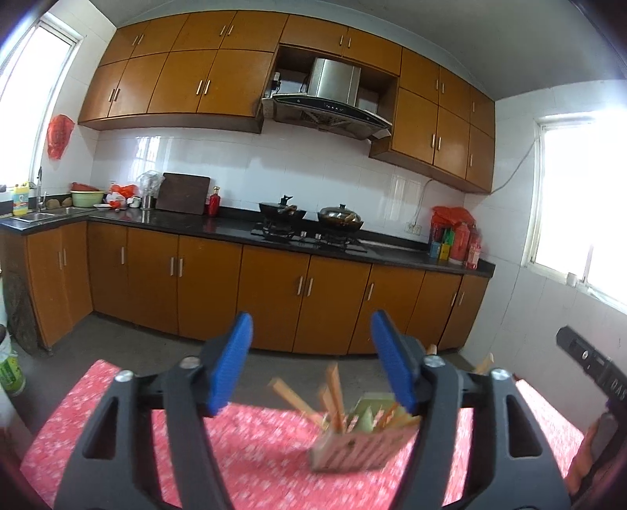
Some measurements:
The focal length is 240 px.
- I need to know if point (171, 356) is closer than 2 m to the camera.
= Yes
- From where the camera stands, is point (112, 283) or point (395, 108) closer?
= point (112, 283)
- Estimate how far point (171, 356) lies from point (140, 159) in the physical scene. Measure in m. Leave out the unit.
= 1.56
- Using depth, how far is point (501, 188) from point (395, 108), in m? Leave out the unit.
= 1.15
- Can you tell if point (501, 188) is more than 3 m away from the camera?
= No
